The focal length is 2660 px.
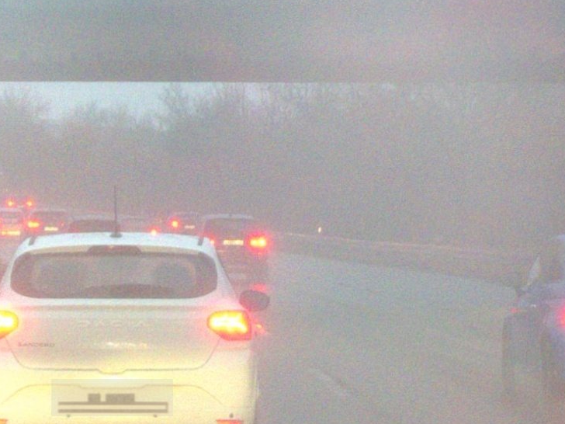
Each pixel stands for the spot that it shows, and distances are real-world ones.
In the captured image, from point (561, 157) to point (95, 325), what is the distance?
7.66 metres

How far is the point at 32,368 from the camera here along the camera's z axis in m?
14.5

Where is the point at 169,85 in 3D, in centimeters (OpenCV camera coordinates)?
(-62, -69, 1451)

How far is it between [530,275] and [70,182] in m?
7.60

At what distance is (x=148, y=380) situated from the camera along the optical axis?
47.7ft

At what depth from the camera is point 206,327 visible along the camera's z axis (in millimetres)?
14580

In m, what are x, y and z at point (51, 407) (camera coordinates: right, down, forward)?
(-1.26, 1.05, 14.46)

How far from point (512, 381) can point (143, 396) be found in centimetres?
727

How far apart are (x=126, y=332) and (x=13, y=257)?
28.9 inches

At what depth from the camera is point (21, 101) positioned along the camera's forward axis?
14427 millimetres

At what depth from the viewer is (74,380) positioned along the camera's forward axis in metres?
14.5

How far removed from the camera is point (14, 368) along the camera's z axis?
14521mm

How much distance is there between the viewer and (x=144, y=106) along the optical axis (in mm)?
14422

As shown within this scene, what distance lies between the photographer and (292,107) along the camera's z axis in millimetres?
14626

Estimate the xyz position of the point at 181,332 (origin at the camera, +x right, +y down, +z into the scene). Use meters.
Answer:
(-0.55, 0.65, 14.54)

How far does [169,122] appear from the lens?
14.6 meters

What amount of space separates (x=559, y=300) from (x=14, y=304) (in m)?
7.78

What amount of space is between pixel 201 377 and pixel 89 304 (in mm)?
729
